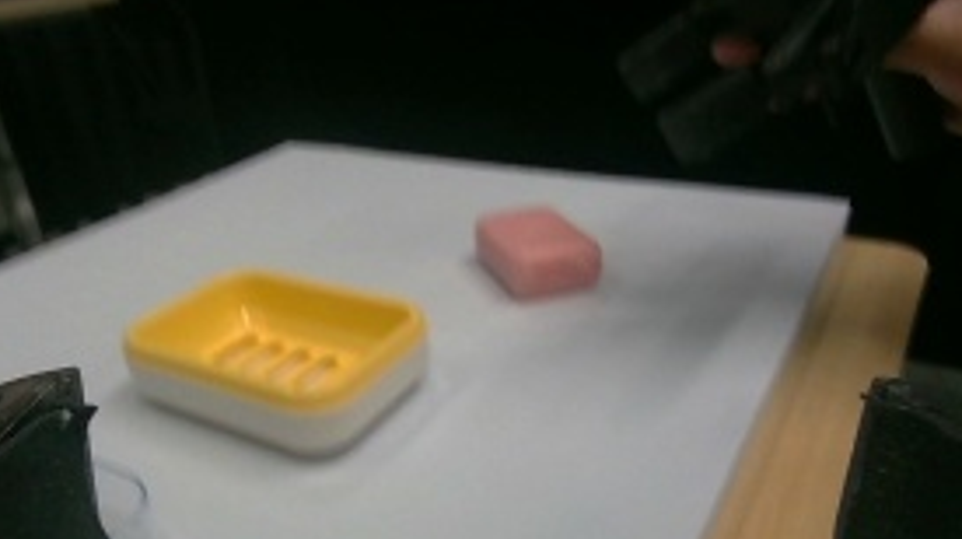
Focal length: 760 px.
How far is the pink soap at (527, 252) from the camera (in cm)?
45.5
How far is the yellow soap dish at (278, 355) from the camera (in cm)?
36.8
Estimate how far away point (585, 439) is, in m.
0.322
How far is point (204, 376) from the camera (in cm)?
33.0
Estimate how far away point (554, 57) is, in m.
0.989
